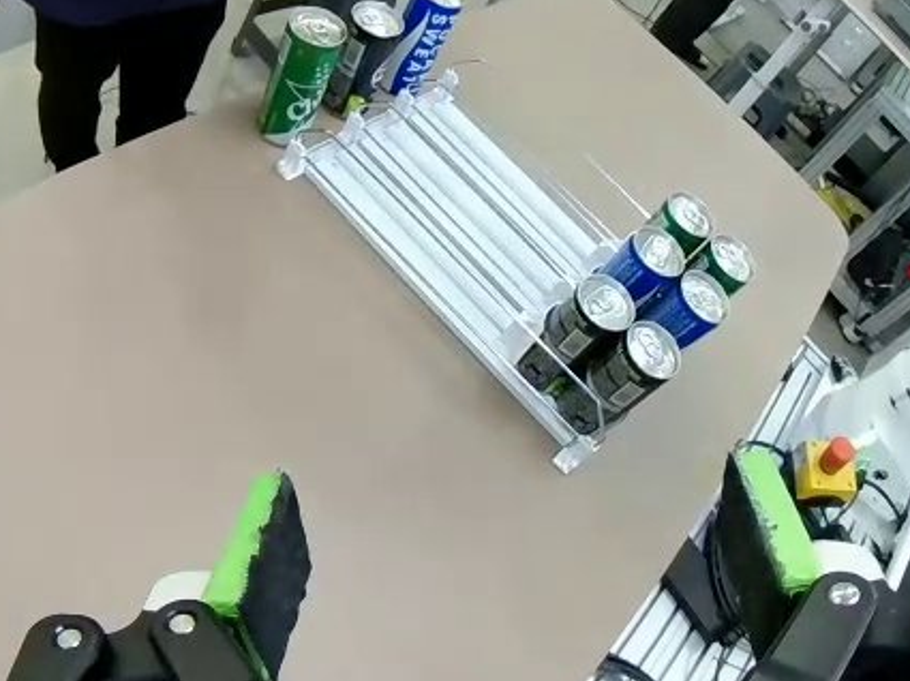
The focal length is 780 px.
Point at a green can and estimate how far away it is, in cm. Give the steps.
Location: (309, 54)
Edges: (275, 68), (326, 85)
Apparent span = √((326 - 275)² + (85 - 68)²) = 54 px
Physical span ≈ 4.8 cm
Depth = focal length · physical span / apparent span = 780 · 4.8 / 54 = 69.3 cm
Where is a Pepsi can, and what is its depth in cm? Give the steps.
Location: (690, 307)
Edges: (665, 287), (714, 328)
Apparent span = √((714 - 665)² + (328 - 287)²) = 64 px
Physical span ≈ 5.4 cm
Depth = focal length · physical span / apparent span = 780 · 5.4 / 64 = 65.8 cm
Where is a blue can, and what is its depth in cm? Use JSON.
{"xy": [433, 11], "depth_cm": 74.3}
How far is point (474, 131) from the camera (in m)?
0.830
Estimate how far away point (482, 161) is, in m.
0.811
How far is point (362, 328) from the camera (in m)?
0.640
